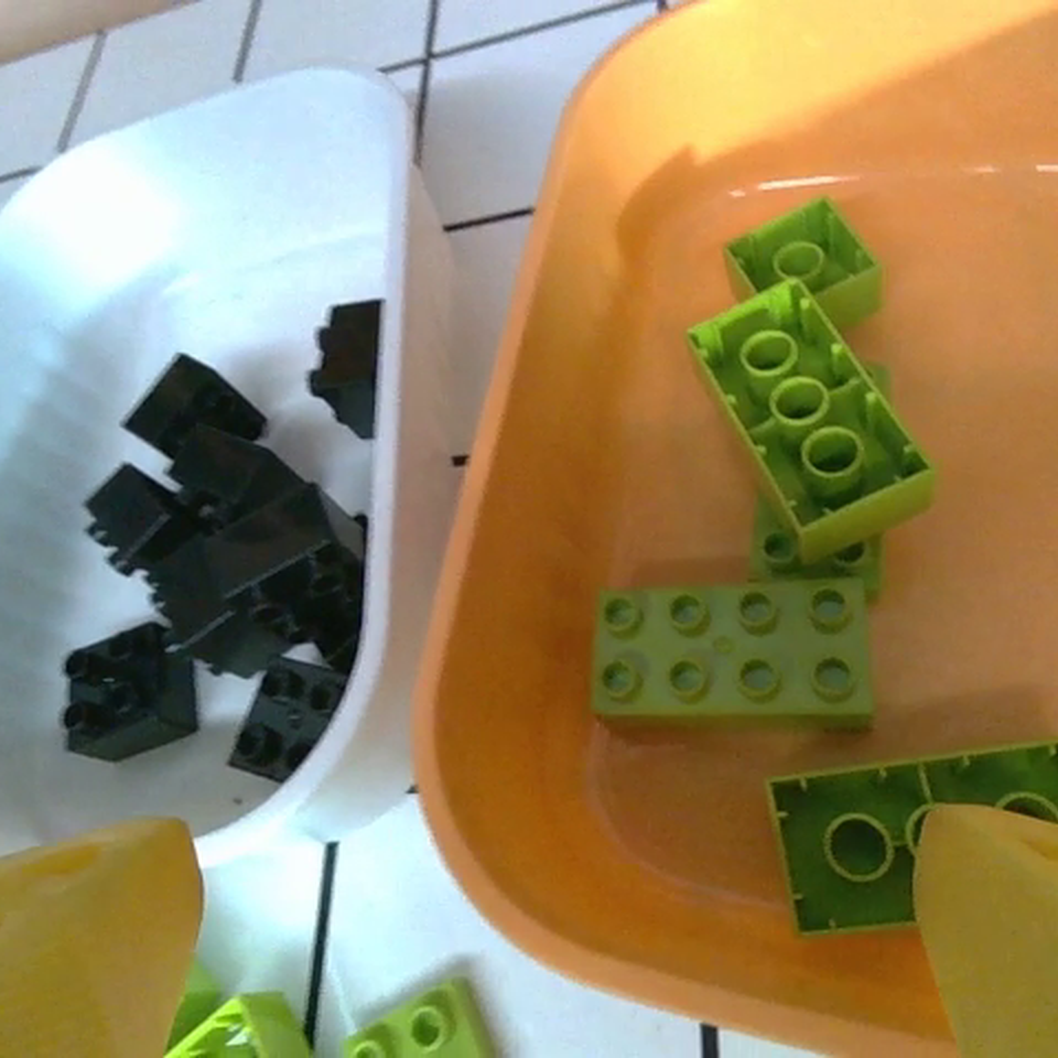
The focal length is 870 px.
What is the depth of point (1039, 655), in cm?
19.8
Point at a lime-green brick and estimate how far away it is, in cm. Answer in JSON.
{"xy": [810, 247], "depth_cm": 23.3}
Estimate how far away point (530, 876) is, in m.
0.169
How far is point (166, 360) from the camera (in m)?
0.332
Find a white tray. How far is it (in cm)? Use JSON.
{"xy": [208, 230], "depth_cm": 32.5}
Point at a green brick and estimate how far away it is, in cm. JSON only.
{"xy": [737, 651], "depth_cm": 19.9}
